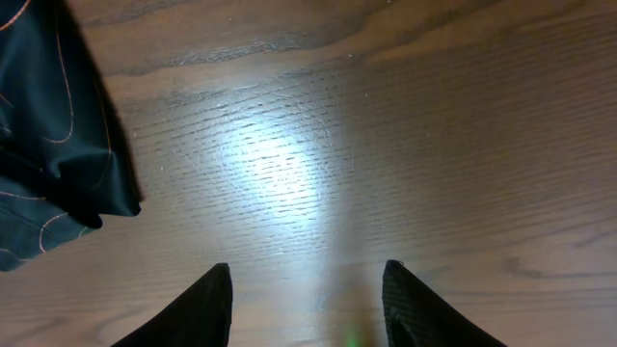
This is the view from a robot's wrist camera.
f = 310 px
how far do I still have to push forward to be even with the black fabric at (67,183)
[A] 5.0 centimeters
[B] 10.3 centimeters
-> B
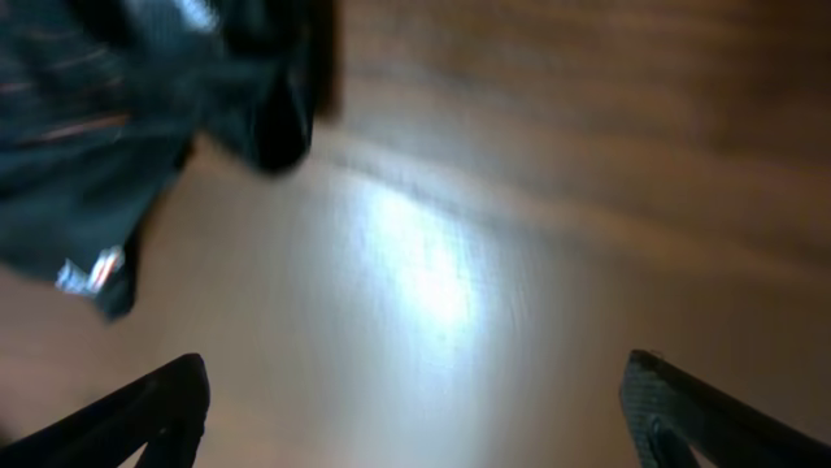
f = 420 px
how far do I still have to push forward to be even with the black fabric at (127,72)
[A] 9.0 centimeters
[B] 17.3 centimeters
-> A
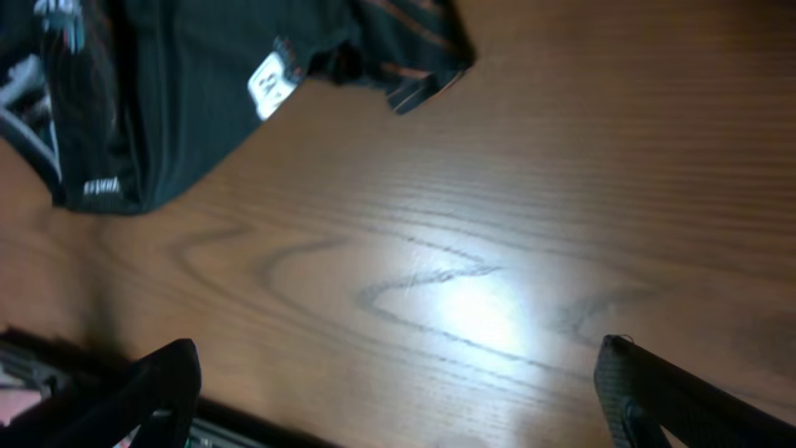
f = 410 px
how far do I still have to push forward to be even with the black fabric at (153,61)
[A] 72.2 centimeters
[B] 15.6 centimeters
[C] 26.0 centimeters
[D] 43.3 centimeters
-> C
